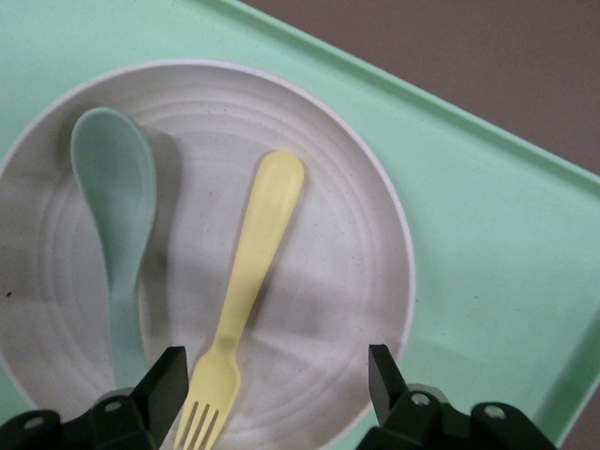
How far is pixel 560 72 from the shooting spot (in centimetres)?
17.5

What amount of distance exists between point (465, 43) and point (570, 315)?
0.15 metres

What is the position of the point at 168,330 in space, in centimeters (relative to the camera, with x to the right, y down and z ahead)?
(-7.1, 5.5, 19.2)

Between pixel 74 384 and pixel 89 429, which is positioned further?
pixel 74 384

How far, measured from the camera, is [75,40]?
0.18 meters

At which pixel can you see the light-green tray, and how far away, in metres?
[469, 226], 0.184 metres

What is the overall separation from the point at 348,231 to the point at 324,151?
0.04 meters

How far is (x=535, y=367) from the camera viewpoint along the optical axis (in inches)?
7.54

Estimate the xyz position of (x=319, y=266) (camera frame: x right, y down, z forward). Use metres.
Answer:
(0.009, 0.021, 0.187)

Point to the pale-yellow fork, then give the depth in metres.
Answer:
(250, 267), 0.181 metres

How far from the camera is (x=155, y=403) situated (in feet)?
0.39

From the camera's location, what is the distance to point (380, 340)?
0.18m

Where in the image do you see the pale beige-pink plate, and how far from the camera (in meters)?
(328, 282), 0.188 meters

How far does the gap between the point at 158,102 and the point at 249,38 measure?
0.05 m

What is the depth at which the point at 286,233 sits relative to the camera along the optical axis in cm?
18.5

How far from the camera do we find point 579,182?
0.584 feet

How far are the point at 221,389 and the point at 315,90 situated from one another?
0.16 m

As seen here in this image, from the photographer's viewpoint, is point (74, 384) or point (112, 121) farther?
point (74, 384)

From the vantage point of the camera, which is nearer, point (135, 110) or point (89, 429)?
point (89, 429)

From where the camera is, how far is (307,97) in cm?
15.3

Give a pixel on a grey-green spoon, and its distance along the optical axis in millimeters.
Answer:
(117, 211), 173 millimeters
